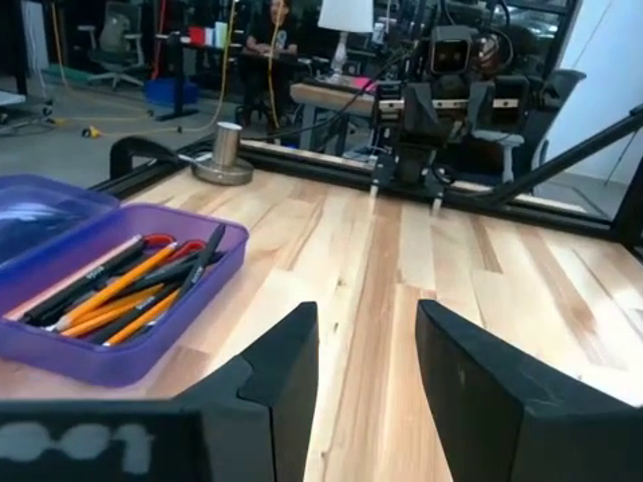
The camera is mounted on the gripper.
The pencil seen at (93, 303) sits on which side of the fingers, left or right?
Pretty sure it's left.

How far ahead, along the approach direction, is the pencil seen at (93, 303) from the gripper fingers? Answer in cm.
Roughly 19.8 centimetres ahead of the tips.

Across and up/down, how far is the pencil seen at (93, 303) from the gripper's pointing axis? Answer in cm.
It's 19.4 centimetres left and 9.9 centimetres down.

